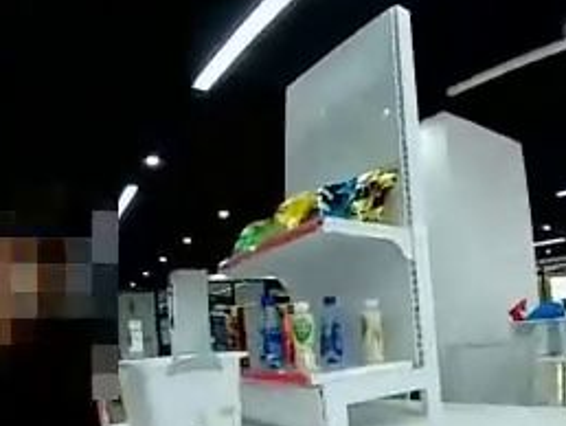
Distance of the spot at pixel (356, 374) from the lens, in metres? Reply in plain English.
That's 1.0m.
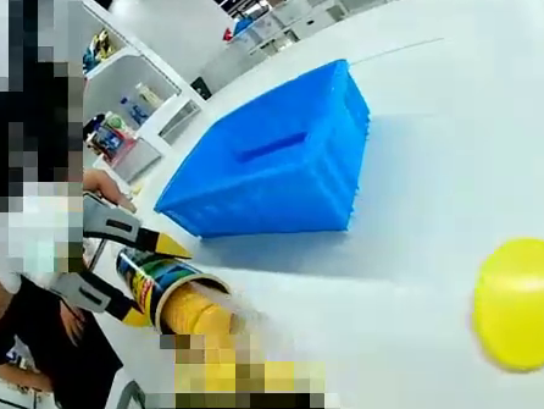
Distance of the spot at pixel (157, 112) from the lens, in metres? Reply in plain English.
That's 1.0m.
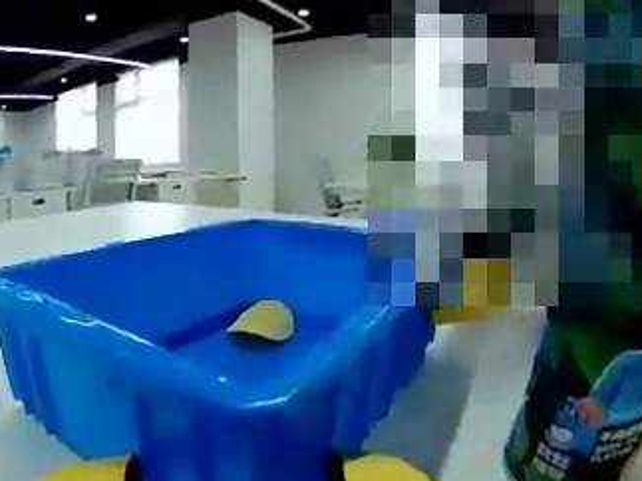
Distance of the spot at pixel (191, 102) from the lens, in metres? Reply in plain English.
That's 4.4m.
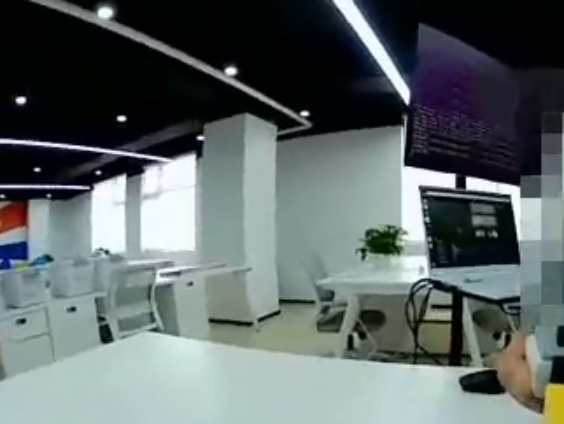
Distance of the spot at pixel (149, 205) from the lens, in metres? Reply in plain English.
That's 6.1m.
